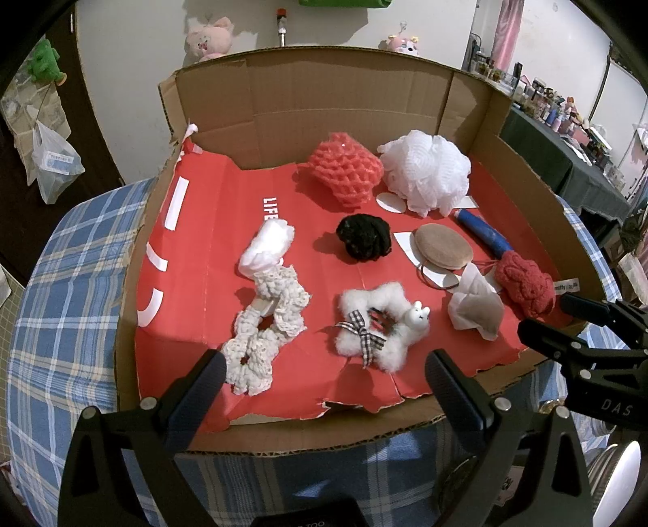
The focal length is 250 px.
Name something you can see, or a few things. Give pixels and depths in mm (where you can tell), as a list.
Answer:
- white fluffy scrunchie [375,328]: 153 mm
- cream lace scrunchie [263,332]

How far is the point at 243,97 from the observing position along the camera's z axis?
0.590 ft

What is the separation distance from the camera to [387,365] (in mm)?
143

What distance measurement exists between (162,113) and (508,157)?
1.270 meters

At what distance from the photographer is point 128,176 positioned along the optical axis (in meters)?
0.976

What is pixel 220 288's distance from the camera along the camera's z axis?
170 millimetres

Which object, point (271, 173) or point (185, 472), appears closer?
point (185, 472)

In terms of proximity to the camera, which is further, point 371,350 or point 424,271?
point 424,271

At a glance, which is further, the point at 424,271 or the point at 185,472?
the point at 424,271

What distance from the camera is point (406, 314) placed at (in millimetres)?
154

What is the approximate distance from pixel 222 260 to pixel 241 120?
0.145m

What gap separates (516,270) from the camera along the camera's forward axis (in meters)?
0.172

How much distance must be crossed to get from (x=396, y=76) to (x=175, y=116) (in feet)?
0.714

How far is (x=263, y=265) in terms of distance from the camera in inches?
6.76

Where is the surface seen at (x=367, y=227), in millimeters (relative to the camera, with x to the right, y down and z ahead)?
(31, -38, 172)

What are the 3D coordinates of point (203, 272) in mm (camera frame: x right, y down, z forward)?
(-88, -7, 167)

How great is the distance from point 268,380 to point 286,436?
0.036 meters

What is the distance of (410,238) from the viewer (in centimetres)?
21.0
